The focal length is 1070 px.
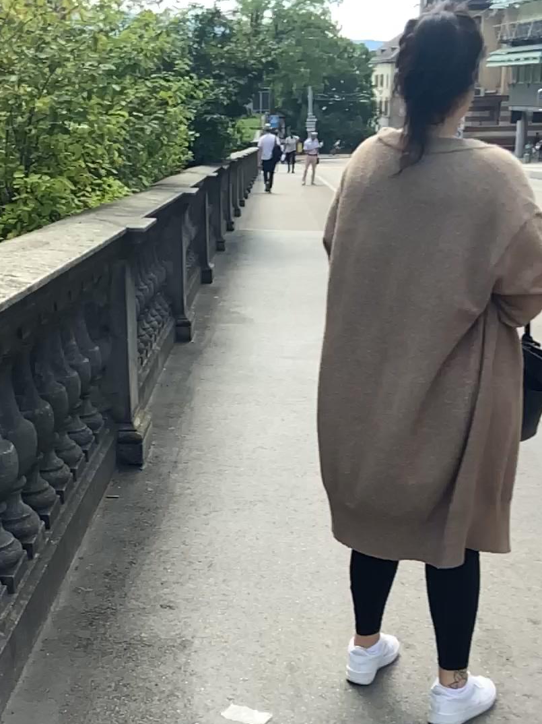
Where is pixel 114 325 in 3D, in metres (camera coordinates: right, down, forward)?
(-0.71, -0.16, 4.86)

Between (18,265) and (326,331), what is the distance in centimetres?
91

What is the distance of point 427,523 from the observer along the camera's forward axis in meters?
2.58

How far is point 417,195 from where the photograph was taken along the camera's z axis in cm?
242

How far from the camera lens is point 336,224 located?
2.57 metres

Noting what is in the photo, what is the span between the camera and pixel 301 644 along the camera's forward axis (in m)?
3.04

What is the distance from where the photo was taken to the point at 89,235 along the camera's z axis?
13.2 feet

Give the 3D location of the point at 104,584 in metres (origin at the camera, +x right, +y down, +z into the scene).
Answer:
(-0.54, 0.72, 3.43)

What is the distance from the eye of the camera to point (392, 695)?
109 inches

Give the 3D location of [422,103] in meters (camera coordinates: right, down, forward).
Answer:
(0.32, -0.55, 2.39)

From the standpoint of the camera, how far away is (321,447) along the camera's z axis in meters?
2.59

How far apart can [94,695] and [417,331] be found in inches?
49.4

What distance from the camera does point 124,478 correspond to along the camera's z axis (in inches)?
179

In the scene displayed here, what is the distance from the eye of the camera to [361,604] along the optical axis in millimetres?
2685
